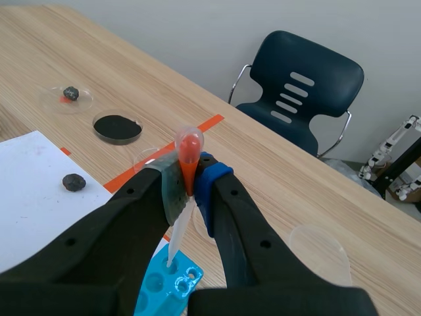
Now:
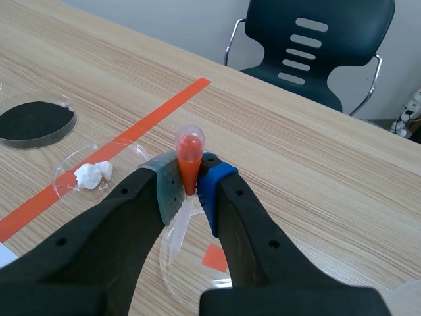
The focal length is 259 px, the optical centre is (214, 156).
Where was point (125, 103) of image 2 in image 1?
[170, 125]
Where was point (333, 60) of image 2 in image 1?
[315, 109]
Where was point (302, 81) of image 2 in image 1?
[289, 121]
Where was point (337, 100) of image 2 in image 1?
[315, 140]
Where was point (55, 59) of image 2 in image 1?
[123, 86]
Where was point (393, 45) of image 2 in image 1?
[365, 103]
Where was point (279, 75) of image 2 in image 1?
[272, 112]
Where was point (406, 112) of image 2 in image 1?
[372, 159]
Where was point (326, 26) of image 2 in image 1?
[313, 82]
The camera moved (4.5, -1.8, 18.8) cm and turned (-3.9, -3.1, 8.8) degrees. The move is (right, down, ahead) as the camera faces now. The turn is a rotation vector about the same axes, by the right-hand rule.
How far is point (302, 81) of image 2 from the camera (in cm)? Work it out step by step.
Same point in image 1: (289, 121)
Lens distortion: small
Corrected for the turn = (289, 121) rotated by (3.9, 3.1, -8.8) degrees = (298, 90)
Parallax in y = 90 - 81 = 9 px, too small to triangulate
Estimated depth ≈ 98.3 cm
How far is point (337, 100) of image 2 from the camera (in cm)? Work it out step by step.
Same point in image 1: (315, 140)
Lens distortion: small
Corrected for the turn = (315, 140) rotated by (3.9, 3.1, -8.8) degrees = (327, 105)
Parallax in x = 327 - 337 = -10 px
Pixels from centre = 327 - 214 = 113 px
Depth = (focal length · move right - pixels from centre · move ahead) / parallax = (259 · 4.5 - 113 · 18.8) / (-10) = (1165.5 - 2124.4) / (-10) = -958.9 / (-10) = 95.9 cm
